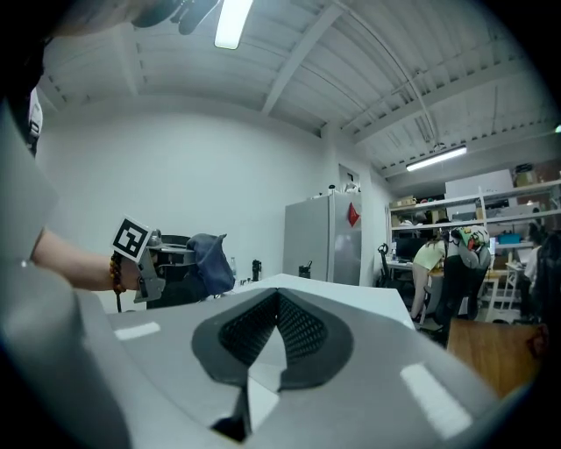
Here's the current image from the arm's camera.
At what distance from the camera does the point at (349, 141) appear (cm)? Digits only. 178.3
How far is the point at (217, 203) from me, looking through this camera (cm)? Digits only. 111.7
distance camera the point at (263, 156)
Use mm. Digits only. 1353
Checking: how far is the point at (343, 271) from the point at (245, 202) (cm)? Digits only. 102.4
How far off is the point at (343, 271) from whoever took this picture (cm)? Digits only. 88.1
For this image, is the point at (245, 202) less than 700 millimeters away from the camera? No.
